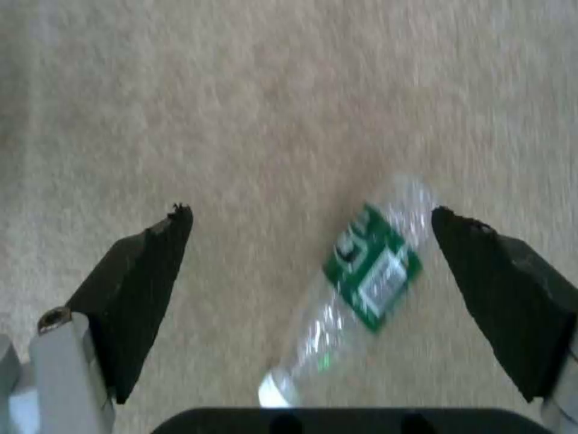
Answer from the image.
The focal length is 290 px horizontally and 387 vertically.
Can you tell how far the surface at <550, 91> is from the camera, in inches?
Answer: 10.5 in
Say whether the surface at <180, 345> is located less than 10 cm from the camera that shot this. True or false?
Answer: false
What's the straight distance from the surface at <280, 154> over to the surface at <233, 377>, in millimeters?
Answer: 160 mm
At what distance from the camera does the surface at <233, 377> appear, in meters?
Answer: 0.265 m
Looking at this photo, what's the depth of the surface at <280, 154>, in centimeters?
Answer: 27.9 cm
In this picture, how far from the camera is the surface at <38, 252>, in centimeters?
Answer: 28.9 cm
